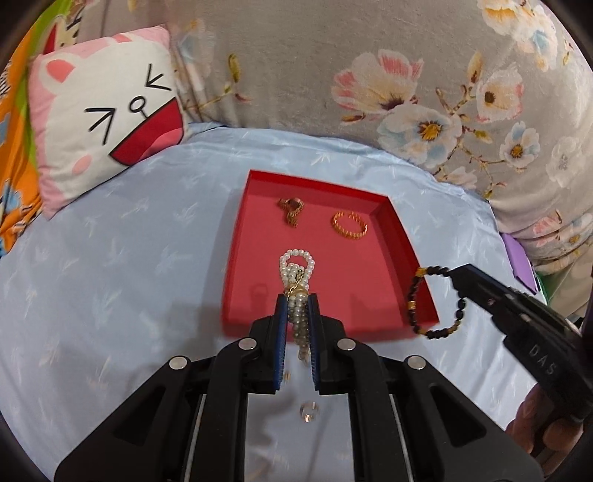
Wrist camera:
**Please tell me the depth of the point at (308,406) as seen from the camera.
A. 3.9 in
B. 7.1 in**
B

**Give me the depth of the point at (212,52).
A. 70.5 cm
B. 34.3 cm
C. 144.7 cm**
B

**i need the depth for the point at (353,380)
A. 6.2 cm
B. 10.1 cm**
A

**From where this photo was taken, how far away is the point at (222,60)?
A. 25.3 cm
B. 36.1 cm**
B

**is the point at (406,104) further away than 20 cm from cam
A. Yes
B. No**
A

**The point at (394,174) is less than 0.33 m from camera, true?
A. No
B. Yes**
A

